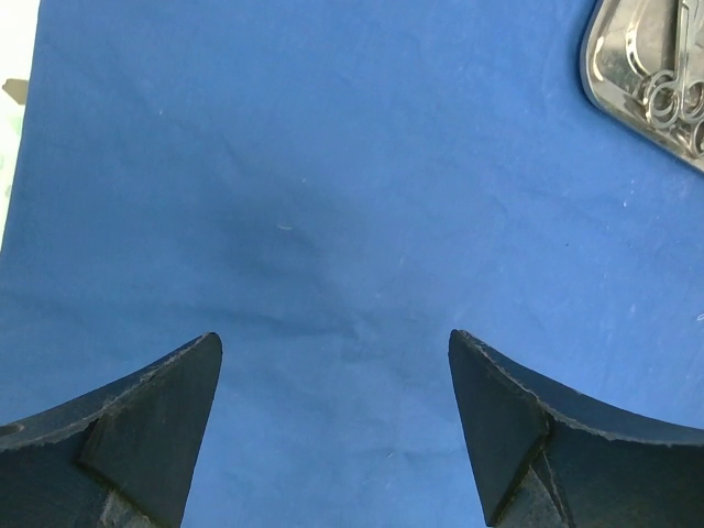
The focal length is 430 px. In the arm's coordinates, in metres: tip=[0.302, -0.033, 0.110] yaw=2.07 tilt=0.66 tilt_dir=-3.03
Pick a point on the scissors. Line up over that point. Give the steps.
Scissors: pixel (673, 98)
Where the gripper would land: (292, 271)
Offset right in the picture ≈ 0.254 m
Offset up in the picture ≈ 0.105 m
Picture right, in the arm's axes = (cos(yaw), sin(yaw)) = (cos(2.07), sin(2.07)) = (-0.479, 0.878)
Picture up, in the arm's axes = (-sin(yaw), cos(yaw)) = (-0.878, -0.479)
Move = offset right × picture right + offset up × picture up = 0.254 × (-0.479, 0.878) + 0.105 × (-0.878, -0.479) = (-0.214, 0.173) m
Goal = tip + move = (0.302, -0.033) + (-0.214, 0.173) = (0.088, 0.140) m
Distance to move = √((-0.214)² + 0.173²) = 0.275 m
Lined up to begin with (within 0.02 m)? 0.275 ≥ 0.02, so no
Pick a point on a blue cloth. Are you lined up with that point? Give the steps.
Blue cloth: pixel (331, 184)
Where the gripper would land: (292, 271)
Offset right in the picture ≈ 0.022 m
Offset up in the picture ≈ 0.048 m
Picture right, in the arm's axes = (cos(yaw), sin(yaw)) = (cos(2.07), sin(2.07)) = (-0.479, 0.878)
Picture up, in the arm's axes = (-sin(yaw), cos(yaw)) = (-0.878, -0.479)
Move = offset right × picture right + offset up × picture up = 0.022 × (-0.479, 0.878) + 0.048 × (-0.878, -0.479) = (-0.053, -0.004) m
Goal = tip + move = (0.302, -0.033) + (-0.053, -0.004) = (0.249, -0.037) m
Distance to move = √((-0.053)² + (-0.004)²) = 0.053 m
Lined up (within 0.02 m)? 0.053 ≥ 0.02, so no
